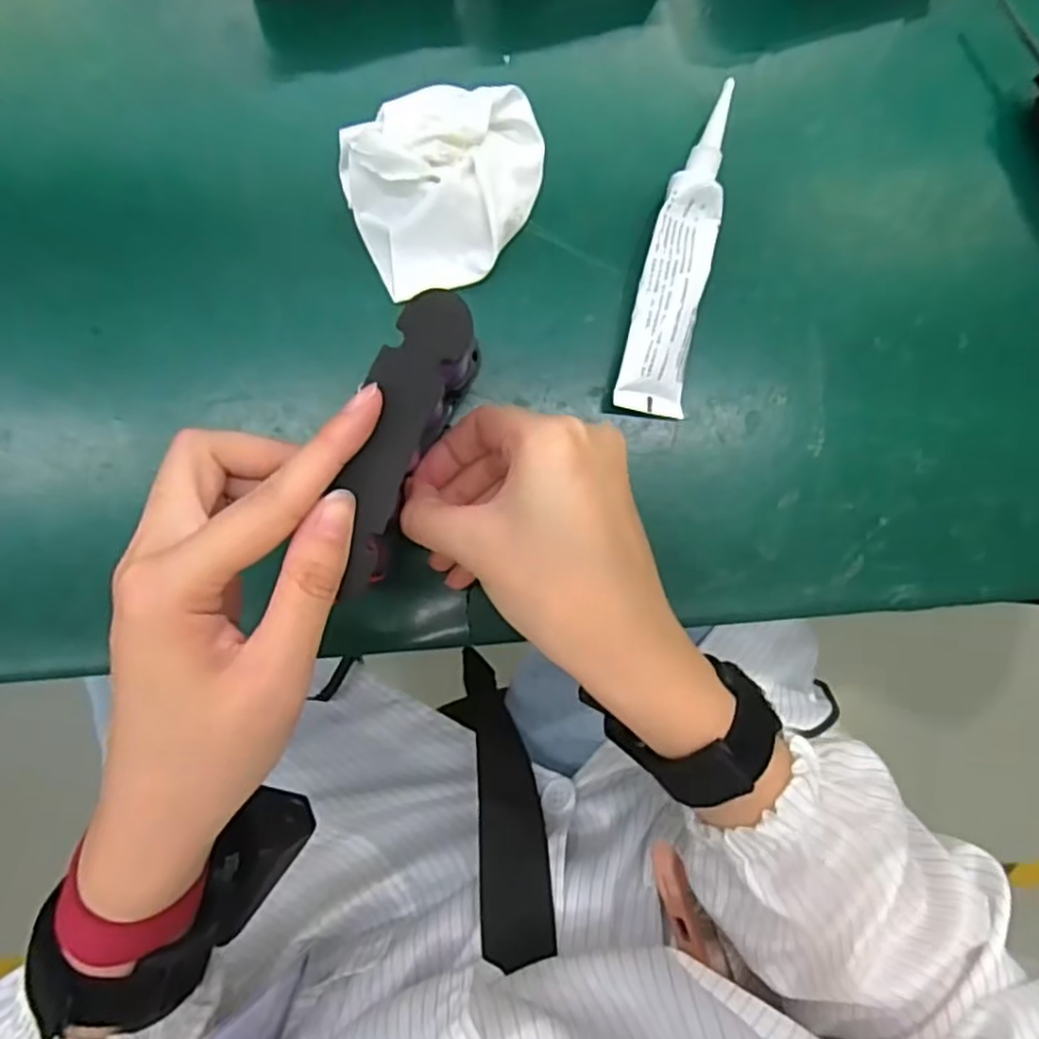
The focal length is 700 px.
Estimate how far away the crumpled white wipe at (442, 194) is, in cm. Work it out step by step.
Endpoints: (443, 85), (443, 289)
Actual size ~ 9.2 cm
Apparent size = 289 - 85 = 204 px
Distance from the camera = focal length * actual size / apparent size = 700 * 9.2 / 204 = 31.6 cm
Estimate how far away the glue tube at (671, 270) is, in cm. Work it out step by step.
Endpoints: (729, 77), (660, 418)
Actual size ~ 16.4 cm
Apparent size = sqrt((729 - 660)**2 + (418 - 77)**2) = 348 px
Distance from the camera = focal length * actual size / apparent size = 700 * 16.4 / 348 = 33.0 cm
